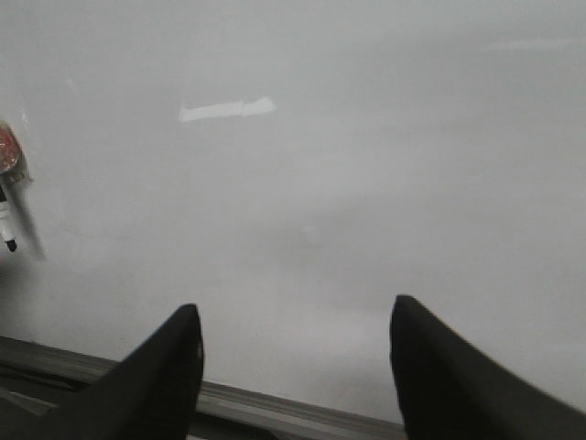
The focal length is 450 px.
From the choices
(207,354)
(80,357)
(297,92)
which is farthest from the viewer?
(80,357)

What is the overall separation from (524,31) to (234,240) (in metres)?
0.165

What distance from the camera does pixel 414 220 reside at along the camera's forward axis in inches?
8.09

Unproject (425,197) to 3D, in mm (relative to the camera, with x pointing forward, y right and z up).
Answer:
(201, 58, 6)

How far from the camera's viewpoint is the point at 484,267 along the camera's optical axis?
0.203m

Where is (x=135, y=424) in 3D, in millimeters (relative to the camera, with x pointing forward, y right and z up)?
(71, -25, -34)

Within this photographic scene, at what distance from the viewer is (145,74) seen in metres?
0.242

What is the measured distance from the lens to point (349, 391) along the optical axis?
24.6 cm

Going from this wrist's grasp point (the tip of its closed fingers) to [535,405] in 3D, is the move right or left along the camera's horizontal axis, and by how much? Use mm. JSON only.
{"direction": "right", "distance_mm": 35}

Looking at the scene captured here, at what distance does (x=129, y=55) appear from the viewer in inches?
9.54

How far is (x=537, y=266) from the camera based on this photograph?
196 millimetres

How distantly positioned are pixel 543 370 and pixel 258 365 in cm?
14.8

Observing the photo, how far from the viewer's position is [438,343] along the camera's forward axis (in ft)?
0.293

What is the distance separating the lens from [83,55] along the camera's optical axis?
256mm

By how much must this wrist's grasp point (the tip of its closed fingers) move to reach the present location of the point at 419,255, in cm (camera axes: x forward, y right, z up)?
(9.3, 5.7, 1.1)

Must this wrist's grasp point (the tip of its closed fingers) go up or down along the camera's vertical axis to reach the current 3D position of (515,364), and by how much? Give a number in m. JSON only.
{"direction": "down", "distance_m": 0.040}

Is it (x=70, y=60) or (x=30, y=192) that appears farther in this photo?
(x=30, y=192)

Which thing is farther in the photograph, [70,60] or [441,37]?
[70,60]

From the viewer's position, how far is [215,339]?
10.79 inches

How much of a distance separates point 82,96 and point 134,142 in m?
0.043

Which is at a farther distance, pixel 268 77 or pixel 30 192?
pixel 30 192

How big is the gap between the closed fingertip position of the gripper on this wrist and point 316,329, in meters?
0.130

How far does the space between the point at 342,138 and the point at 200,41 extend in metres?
0.086

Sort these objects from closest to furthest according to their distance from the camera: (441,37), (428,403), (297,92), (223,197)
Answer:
(428,403) < (441,37) < (297,92) < (223,197)

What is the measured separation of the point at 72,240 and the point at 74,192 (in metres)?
0.035

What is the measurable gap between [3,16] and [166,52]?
0.394 ft

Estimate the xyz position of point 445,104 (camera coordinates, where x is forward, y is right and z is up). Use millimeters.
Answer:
(187, 62, 44)
